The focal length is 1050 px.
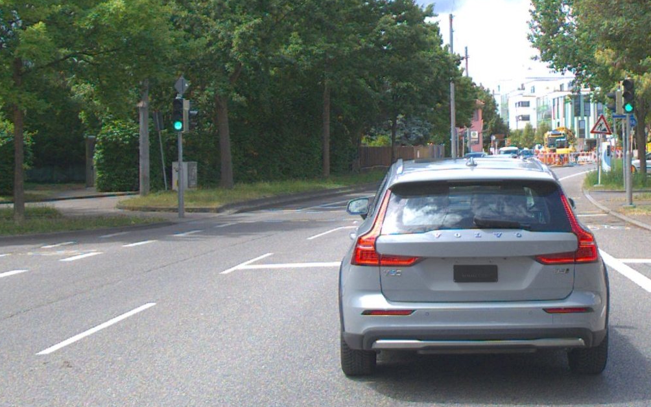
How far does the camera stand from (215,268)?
52.4 feet

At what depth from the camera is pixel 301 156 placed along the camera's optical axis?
56.2m

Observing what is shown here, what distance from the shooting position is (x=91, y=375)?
7996 mm

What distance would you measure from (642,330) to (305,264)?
735 centimetres

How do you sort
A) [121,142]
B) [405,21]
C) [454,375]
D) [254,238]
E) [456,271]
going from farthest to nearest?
[405,21]
[121,142]
[254,238]
[454,375]
[456,271]

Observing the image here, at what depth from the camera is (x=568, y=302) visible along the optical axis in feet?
21.0

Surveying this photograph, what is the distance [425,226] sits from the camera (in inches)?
278

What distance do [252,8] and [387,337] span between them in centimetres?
3230

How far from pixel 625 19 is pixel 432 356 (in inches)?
687

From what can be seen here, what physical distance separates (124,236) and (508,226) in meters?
17.5

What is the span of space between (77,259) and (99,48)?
8949 millimetres

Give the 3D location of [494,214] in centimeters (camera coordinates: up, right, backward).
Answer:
(-8, 133, -818)

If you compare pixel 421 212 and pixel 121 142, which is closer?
pixel 421 212

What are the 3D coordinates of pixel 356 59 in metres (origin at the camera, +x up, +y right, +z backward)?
(6.23, 1.39, -47.38)

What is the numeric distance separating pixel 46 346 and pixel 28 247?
1275 cm

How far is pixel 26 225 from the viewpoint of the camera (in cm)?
2500

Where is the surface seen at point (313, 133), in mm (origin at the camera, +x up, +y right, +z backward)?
(3625, -624, -57149)

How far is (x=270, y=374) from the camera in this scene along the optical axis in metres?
7.68

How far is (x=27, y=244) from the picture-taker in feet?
74.7

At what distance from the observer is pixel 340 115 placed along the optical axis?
57.3 meters

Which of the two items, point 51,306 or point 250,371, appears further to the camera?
point 51,306

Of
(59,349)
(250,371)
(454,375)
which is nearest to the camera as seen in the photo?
(454,375)

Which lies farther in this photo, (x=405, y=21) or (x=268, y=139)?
(x=268, y=139)
